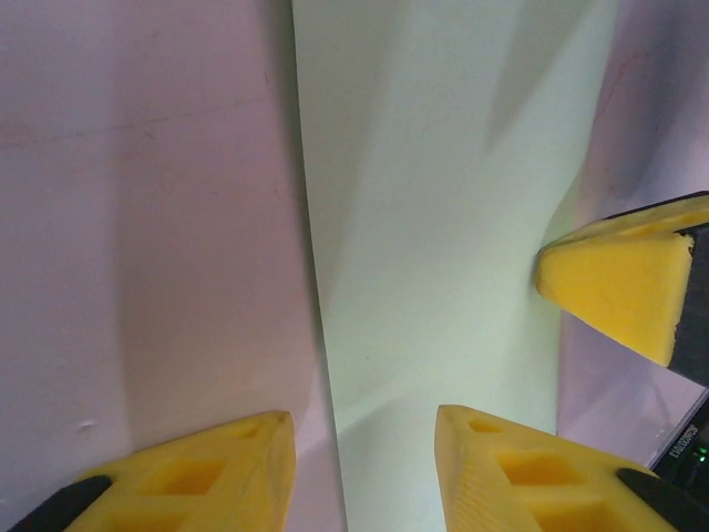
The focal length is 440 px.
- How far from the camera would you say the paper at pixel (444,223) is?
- 10.6 centimeters
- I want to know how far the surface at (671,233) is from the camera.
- 11.1 centimeters
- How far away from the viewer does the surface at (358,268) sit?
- 9.3 centimeters
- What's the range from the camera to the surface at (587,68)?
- 12.6 centimeters
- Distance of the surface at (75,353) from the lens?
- 6.4 centimeters
